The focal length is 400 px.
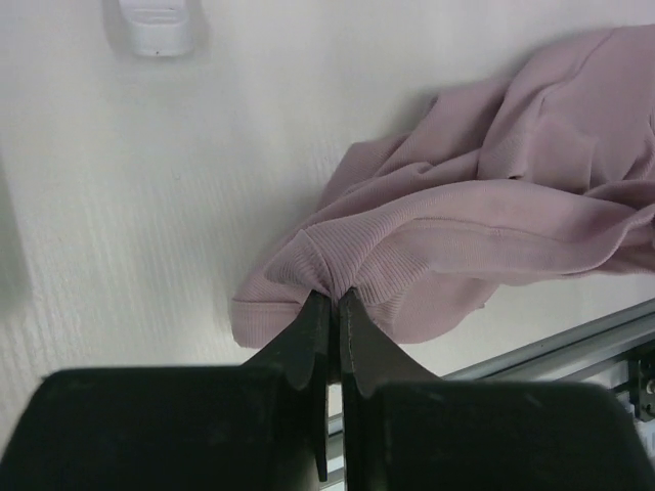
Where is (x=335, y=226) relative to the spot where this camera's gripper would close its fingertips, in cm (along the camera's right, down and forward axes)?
(0.0, -2.7, 1.1)

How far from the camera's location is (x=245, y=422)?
0.032 m

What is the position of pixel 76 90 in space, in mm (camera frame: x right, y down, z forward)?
(-124, -75, 191)

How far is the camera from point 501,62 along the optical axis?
0.883 feet

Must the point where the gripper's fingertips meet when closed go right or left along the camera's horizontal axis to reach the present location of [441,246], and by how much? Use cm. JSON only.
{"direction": "right", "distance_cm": 5.0}

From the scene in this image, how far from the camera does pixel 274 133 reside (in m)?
0.225

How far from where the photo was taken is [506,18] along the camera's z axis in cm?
26.6

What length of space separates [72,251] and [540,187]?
24.7 centimetres

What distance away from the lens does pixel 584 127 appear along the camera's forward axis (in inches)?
10.17

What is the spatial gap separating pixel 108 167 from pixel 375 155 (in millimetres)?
144

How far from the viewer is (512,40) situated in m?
0.270

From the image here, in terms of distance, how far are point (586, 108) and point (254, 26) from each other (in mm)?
216

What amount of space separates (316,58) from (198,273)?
139mm

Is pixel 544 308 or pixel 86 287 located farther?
pixel 544 308

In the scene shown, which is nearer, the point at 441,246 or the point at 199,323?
the point at 441,246

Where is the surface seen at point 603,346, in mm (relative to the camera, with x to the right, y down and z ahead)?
(232, 86, 338)

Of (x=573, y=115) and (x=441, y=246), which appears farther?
(x=573, y=115)

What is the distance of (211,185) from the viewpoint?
21.7 centimetres

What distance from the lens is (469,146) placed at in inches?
9.79

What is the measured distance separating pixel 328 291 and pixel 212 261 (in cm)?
10.7

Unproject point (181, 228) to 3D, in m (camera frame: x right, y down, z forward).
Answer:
(-0.081, -0.009, 0.215)

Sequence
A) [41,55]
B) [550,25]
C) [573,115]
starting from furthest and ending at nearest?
1. [550,25]
2. [573,115]
3. [41,55]

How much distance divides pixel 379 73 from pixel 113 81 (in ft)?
0.478

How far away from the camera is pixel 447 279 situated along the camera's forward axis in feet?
0.780

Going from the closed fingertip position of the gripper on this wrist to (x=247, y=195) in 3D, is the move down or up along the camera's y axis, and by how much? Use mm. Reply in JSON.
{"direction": "up", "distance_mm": 47}

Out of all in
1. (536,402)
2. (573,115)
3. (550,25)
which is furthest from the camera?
(550,25)

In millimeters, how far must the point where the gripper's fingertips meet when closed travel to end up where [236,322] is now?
90
